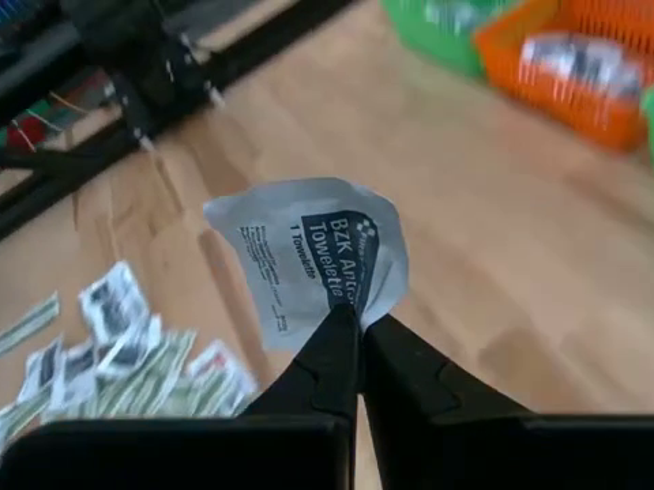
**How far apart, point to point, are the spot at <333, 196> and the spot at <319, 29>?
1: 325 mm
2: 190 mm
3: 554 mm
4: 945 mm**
3: 554 mm

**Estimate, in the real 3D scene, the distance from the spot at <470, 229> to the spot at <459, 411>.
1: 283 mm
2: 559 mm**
1: 283 mm

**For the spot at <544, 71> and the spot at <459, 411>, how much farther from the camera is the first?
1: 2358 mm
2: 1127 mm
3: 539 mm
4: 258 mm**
4: 258 mm

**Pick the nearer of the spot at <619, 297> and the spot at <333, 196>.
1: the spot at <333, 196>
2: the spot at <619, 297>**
1: the spot at <333, 196>

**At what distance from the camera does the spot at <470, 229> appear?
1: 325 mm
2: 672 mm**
1: 325 mm

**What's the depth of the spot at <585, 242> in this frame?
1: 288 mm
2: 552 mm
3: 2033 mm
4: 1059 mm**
1: 288 mm

